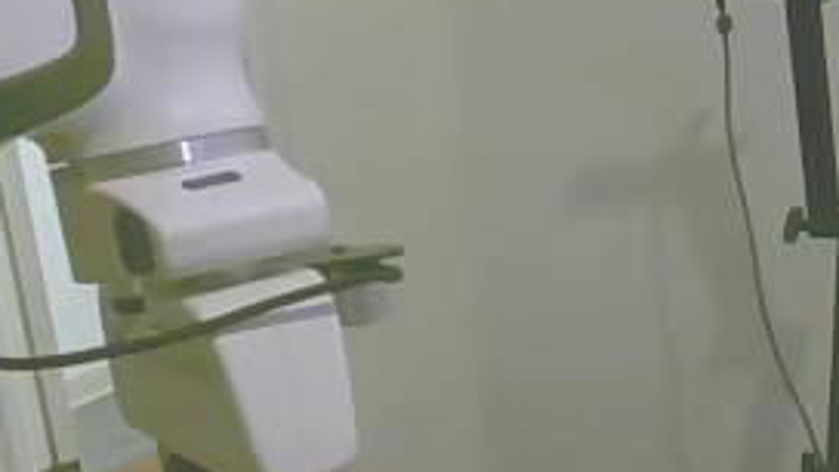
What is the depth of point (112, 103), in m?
0.44
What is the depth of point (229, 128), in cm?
45.3
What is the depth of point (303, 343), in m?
0.41
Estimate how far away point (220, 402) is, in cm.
43.1
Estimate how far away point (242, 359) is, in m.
0.40
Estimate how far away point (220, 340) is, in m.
0.40
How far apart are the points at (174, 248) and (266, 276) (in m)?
0.03
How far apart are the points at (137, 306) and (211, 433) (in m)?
0.06
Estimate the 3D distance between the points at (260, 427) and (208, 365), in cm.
5.0
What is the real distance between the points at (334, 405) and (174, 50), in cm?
14.3
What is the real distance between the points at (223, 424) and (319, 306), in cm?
5.7
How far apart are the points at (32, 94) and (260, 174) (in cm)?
8.8
